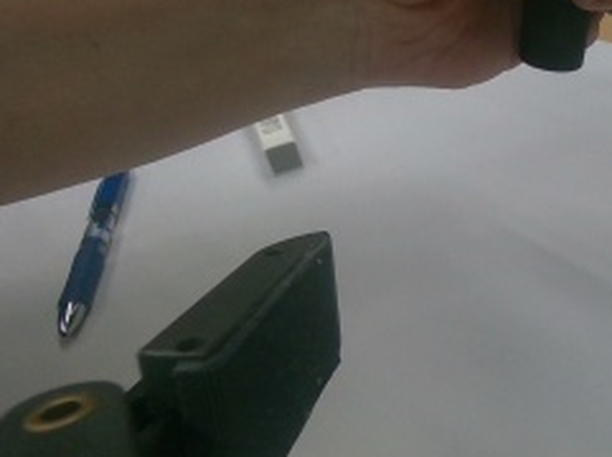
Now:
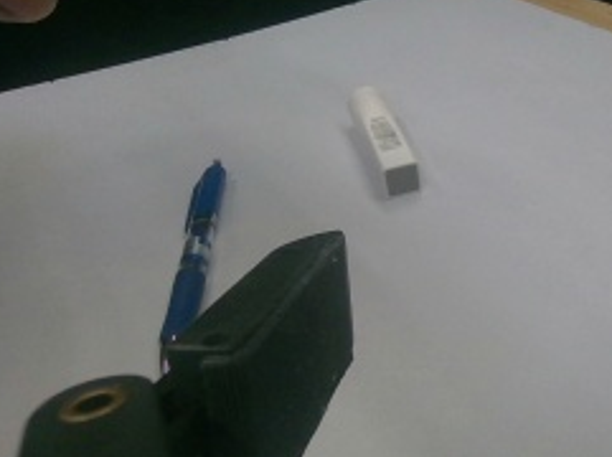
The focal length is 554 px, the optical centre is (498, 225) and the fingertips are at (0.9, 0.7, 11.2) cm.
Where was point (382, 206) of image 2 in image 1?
[269, 183]
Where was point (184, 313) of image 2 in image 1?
[81, 282]
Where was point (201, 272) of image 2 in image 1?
[100, 252]
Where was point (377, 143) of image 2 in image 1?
[259, 127]
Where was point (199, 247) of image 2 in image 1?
[98, 231]
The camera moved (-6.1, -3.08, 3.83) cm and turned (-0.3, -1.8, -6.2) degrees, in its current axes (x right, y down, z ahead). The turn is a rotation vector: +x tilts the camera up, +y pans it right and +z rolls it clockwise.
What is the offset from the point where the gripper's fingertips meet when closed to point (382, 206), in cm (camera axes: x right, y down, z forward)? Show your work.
In image 1: (269, 183)
Lens distortion: small
Corrected for the turn = (269, 183) rotated by (0.3, 1.8, 6.2) degrees = (295, 157)
Disparity in x = 295 - 382 = -87 px
Pixels from centre = 295 - 498 = -203 px
Depth = (focal length × move right - pixels from centre × move ahead) / disparity = (554 × (-6.1) - (-203) × 3.83) / (-87) = (-3379.4 - (-777.49)) / (-87) = -2601.91 / (-87) = 29.9 cm
Right of the camera = (x - centre x) × depth / focal length = (382 - 498) × 29.9 / 554 = -6.3 cm
Down from the camera = (y - centre y) × depth / focal length = (206 - 225) × 29.9 / 554 = -1.0 cm
From the fingertips = (right, down, depth) - fingertips = (-6.3, -1.0, 29.9) - (0.9, 0.7, 11.2) = (-7.2, -1.7, 18.7) cm
Would the fingertips close on that exact spot? no
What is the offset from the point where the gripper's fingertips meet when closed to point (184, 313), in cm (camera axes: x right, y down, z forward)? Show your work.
In image 1: (81, 282)
Lens distortion: small
Corrected for the turn = (81, 282) rotated by (0.3, 1.8, 6.2) degrees = (104, 234)
Disparity in x = 104 - 184 = -80 px
Pixels from centre = 104 - 498 = -394 px
Depth = (focal length × move right - pixels from centre × move ahead) / disparity = (554 × (-6.1) - (-394) × 3.83) / (-80) = (-3379.4 - (-1509.02)) / (-80) = -1870.38 / (-80) = 23.4 cm
Right of the camera = (x - centre x) × depth / focal length = (184 - 498) × 23.4 / 554 = -13.3 cm
Down from the camera = (y - centre y) × depth / focal length = (313 - 225) × 23.4 / 554 = 3.7 cm
From the fingertips = (right, down, depth) - fingertips = (-13.3, 3.7, 23.4) - (0.9, 0.7, 11.2) = (-14.2, 3.0, 12.2) cm
Would the fingertips close on that exact spot? no
